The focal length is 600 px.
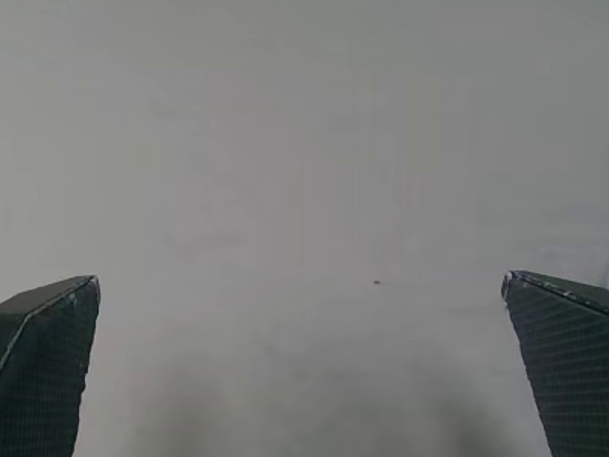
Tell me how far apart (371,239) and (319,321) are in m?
0.04

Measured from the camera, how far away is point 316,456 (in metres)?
0.14

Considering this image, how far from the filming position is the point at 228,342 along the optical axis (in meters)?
0.17

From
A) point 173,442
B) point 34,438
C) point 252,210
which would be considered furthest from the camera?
point 252,210

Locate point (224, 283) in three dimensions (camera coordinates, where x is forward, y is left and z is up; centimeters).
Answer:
(18.3, 2.5, -1.7)

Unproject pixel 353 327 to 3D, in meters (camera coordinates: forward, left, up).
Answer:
(0.178, -0.014, -0.029)

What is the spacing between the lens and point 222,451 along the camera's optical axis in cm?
14.0

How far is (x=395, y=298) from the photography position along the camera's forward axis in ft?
0.62

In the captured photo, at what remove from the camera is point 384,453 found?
0.476 ft

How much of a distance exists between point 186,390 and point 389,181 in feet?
0.41

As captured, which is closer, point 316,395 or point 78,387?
point 78,387

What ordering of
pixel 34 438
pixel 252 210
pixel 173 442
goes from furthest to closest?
pixel 252 210 > pixel 173 442 > pixel 34 438

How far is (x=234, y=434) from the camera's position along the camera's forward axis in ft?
0.47

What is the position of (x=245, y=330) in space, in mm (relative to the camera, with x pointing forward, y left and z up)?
(169, 17, -29)

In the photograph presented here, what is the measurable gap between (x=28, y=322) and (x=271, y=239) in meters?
0.14

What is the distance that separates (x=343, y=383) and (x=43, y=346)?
0.10 meters

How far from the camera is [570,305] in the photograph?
8.7 cm

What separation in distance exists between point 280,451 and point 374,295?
6.4cm

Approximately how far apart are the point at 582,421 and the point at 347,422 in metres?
0.08

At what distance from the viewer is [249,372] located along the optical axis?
15.8 cm

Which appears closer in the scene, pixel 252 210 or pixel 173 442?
pixel 173 442

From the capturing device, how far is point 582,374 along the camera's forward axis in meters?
0.08
